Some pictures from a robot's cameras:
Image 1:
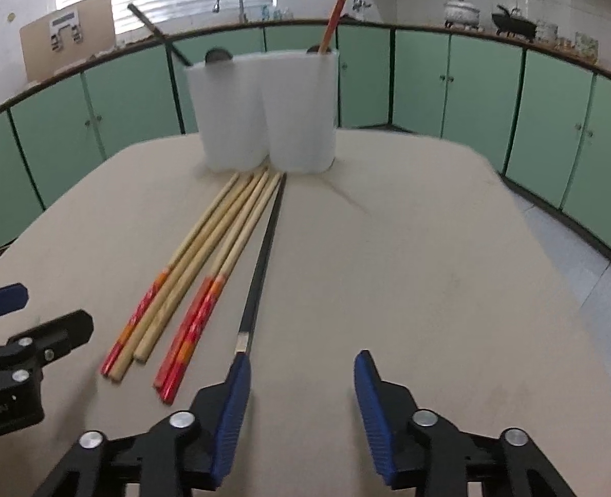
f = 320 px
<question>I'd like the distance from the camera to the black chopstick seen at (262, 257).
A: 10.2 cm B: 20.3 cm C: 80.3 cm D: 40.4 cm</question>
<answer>B</answer>
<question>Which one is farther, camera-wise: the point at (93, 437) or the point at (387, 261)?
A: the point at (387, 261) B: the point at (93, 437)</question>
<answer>A</answer>
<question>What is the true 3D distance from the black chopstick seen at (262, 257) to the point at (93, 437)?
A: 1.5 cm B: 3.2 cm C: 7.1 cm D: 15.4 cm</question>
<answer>D</answer>
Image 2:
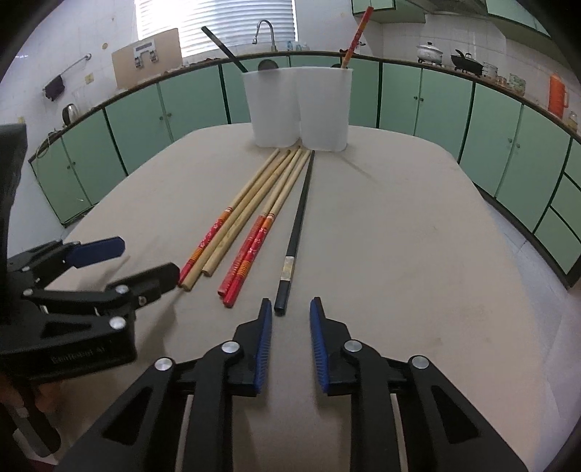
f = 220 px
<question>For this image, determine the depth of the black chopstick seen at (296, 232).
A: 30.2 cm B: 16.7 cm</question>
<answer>B</answer>
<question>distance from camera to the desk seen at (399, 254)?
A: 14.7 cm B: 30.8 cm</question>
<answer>A</answer>
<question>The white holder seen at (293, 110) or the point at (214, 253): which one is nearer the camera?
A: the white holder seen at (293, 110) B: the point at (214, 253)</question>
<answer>B</answer>
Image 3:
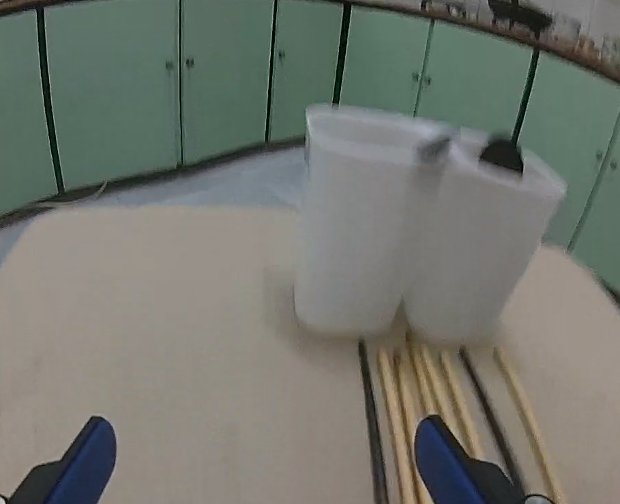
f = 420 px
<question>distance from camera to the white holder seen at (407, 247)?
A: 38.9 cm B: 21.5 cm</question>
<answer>B</answer>
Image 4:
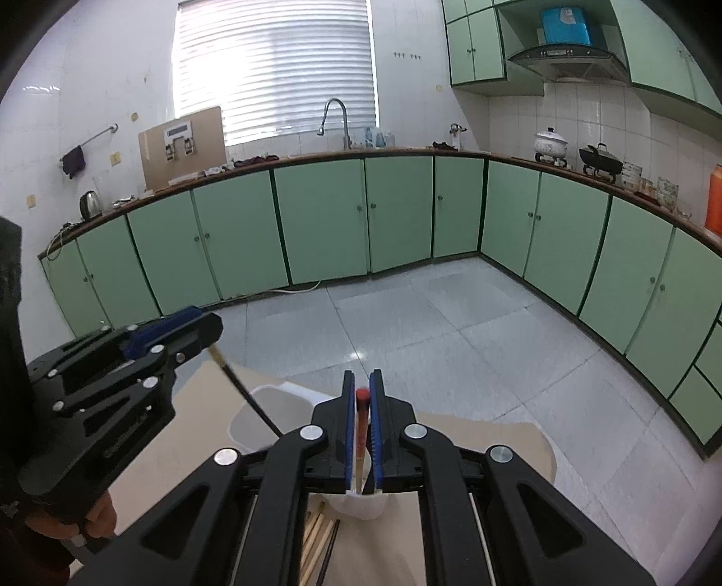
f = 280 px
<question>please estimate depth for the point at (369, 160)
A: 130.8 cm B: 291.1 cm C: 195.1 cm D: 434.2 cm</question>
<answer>A</answer>
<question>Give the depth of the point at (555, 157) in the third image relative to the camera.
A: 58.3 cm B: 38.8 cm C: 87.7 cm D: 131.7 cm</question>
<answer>D</answer>
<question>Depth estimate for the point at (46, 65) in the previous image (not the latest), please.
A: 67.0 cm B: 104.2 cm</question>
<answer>B</answer>
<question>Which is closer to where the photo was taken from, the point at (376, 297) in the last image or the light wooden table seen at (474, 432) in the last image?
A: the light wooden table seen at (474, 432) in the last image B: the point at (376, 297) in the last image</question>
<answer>A</answer>
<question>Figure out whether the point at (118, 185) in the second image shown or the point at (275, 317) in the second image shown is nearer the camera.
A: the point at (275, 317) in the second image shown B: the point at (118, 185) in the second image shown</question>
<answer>A</answer>
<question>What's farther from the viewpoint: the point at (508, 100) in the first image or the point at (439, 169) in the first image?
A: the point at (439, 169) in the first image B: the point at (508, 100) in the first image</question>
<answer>B</answer>
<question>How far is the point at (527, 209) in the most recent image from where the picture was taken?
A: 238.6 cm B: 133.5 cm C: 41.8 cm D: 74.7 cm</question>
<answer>B</answer>
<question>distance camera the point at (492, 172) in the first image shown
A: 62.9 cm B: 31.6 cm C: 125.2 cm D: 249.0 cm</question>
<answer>B</answer>
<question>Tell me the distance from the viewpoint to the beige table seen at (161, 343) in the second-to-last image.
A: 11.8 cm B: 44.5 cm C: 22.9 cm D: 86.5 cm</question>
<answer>C</answer>
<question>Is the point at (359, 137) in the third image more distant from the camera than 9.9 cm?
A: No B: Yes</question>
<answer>B</answer>
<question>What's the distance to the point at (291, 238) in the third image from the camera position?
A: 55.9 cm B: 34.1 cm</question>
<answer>B</answer>
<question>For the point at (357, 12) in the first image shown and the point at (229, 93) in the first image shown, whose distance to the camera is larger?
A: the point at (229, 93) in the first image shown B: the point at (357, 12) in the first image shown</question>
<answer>B</answer>
